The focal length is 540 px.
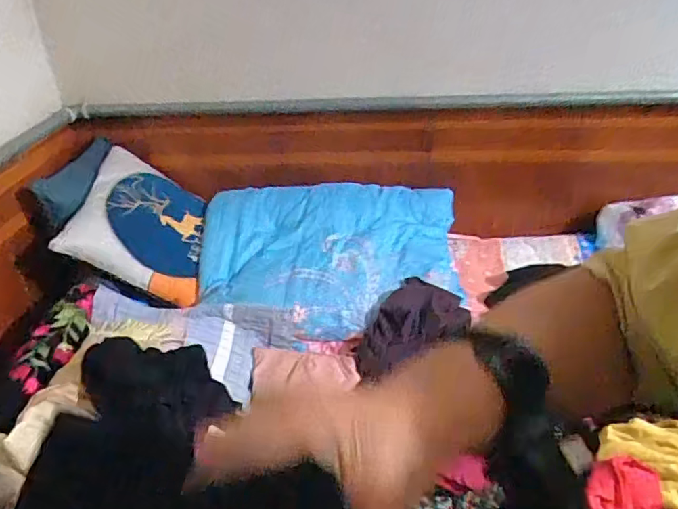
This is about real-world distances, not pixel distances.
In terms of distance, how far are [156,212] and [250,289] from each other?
0.997 ft

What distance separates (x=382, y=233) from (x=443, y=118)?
31.0 cm

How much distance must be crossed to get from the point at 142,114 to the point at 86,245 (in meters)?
0.360

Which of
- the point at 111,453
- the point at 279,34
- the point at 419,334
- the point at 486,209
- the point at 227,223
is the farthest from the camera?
the point at 486,209

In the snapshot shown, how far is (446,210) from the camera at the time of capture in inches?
55.37

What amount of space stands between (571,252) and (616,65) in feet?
1.578

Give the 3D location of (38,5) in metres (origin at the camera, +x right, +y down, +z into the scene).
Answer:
(-0.690, -0.570, 1.246)

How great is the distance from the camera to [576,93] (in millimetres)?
1213

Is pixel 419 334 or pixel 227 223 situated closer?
pixel 419 334

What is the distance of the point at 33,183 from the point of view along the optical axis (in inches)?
48.32

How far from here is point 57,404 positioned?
857 millimetres

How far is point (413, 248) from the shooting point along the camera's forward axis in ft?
4.264

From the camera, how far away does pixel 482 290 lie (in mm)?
1355

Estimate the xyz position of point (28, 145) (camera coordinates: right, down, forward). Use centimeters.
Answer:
(-69.7, -24.4, 122.1)

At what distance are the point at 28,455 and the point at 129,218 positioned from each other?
23.80 inches

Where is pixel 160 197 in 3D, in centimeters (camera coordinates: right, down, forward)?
(-44.2, -13.9, 134.2)

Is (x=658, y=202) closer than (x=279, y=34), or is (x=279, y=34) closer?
(x=279, y=34)

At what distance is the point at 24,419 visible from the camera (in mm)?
816

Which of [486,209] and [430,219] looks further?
[486,209]

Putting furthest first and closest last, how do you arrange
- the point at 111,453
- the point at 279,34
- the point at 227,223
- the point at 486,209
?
the point at 486,209 → the point at 227,223 → the point at 279,34 → the point at 111,453

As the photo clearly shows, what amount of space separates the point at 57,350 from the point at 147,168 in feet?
1.900

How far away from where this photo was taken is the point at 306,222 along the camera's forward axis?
1.296 metres

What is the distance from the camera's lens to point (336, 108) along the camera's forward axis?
1322mm
